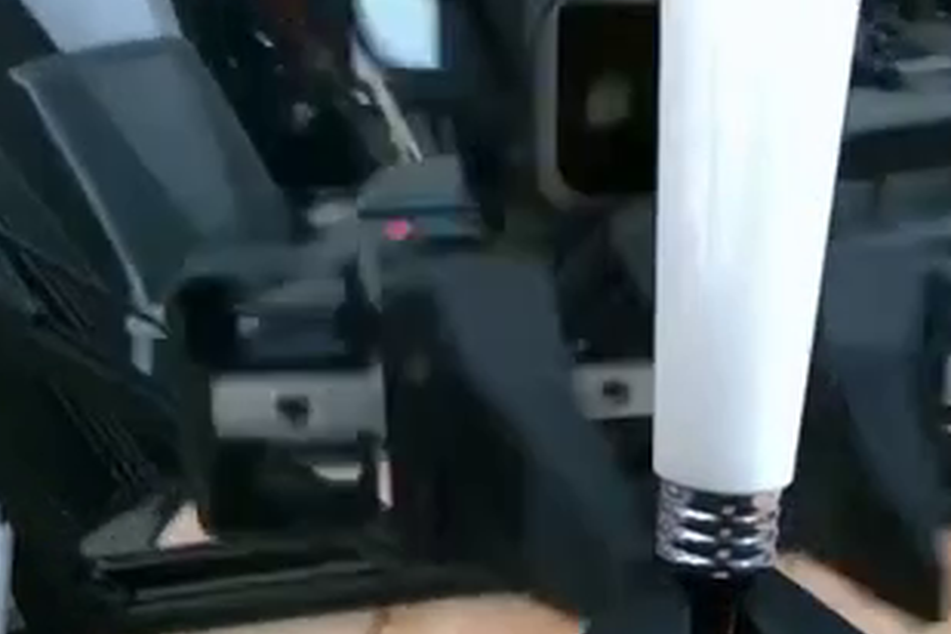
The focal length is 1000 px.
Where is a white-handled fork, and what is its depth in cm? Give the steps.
Position in the image: (764, 180)
Edge pixels: (655, 221), (828, 225)
Span in the image = sqrt((828 - 655)^2 + (225 - 221)^2) = 173 px
Physical span ≈ 1.5 cm
Depth = focal length * physical span / span in the image = 1000 * 1.5 / 173 = 8.7 cm
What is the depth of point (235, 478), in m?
0.194
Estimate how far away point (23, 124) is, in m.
2.704
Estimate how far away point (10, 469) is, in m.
0.540
